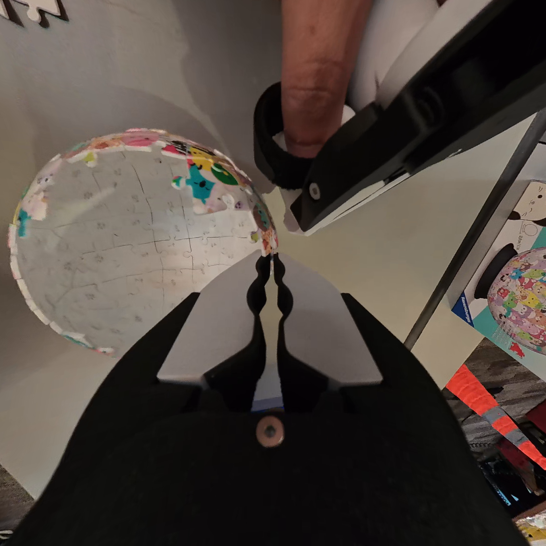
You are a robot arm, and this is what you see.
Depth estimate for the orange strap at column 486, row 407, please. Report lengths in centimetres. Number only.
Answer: 135.2
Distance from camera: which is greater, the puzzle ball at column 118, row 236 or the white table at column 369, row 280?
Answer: white table
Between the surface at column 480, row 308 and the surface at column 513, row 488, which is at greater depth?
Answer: surface at column 513, row 488
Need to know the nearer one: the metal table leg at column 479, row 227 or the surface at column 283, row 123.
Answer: surface at column 283, row 123
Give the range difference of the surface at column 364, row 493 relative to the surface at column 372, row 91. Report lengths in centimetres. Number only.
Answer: -3.5
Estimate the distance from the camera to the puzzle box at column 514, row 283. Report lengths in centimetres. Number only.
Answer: 27.8
